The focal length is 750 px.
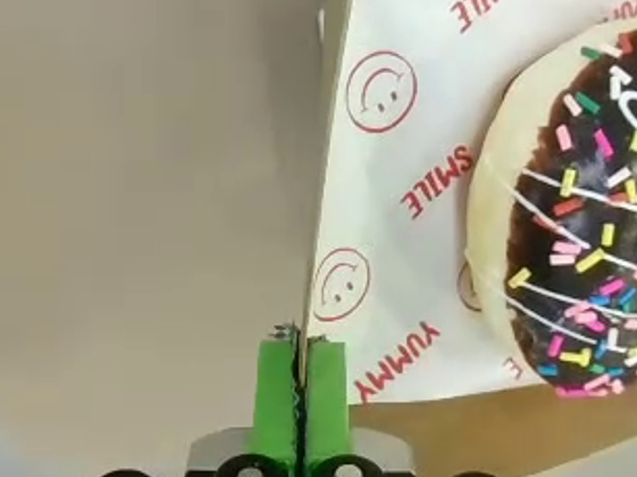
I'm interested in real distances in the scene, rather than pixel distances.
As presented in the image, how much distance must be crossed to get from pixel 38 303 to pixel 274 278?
15.4 centimetres

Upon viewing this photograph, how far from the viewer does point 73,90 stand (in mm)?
409

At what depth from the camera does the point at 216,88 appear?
42.1cm

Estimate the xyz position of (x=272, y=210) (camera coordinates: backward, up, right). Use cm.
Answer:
(-45.7, 1.7, -2.8)

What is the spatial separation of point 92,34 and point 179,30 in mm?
50

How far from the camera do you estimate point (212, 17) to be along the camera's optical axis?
404 mm

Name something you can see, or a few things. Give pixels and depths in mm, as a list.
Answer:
- cardboard box (416, 285): 187 mm

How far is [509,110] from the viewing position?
0.167 m

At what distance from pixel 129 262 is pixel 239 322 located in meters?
0.082

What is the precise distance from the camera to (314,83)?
0.428 metres

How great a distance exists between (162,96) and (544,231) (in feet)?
0.998

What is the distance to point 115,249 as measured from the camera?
45.4cm

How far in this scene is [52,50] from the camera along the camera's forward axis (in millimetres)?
398

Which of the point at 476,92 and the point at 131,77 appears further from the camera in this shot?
the point at 131,77

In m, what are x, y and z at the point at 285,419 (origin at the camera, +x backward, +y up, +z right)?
(-0.124, -0.031, -0.005)

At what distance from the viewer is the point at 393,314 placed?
0.621ft

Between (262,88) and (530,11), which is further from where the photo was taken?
(262,88)

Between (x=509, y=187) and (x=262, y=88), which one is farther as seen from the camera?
(x=262, y=88)
